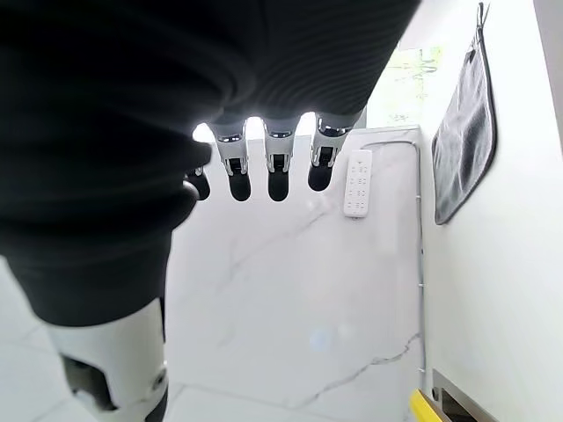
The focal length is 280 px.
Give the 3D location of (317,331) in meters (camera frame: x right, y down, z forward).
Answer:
(0.143, 0.301, 0.793)

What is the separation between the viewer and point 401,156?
834mm

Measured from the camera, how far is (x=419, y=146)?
82.7cm

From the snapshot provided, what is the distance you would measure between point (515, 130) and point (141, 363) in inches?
18.27

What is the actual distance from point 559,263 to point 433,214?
0.527 m

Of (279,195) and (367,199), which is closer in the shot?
(279,195)

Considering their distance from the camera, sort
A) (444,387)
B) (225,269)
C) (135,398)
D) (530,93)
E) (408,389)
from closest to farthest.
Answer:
(135,398) < (530,93) < (444,387) < (408,389) < (225,269)

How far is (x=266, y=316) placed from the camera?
848 mm

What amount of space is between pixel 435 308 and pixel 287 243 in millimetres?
425

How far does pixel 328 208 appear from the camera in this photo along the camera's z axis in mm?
867

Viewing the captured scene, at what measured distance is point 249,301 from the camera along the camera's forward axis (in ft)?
2.868

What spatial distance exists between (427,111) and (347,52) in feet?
3.115

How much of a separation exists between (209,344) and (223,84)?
928mm

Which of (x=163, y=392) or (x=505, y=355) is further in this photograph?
(x=505, y=355)

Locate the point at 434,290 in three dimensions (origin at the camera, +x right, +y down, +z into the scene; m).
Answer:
(0.399, 0.155, 0.664)

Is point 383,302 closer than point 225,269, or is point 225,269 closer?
point 383,302

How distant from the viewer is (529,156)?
30.9cm

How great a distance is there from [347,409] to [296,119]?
2.721 feet

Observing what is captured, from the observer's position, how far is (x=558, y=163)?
25.6 cm

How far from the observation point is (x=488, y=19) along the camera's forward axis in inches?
18.15

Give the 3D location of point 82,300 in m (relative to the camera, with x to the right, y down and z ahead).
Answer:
(-0.038, 0.015, 0.057)

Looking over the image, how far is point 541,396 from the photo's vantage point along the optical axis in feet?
0.795

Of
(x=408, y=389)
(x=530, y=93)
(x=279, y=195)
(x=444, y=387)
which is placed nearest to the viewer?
(x=279, y=195)
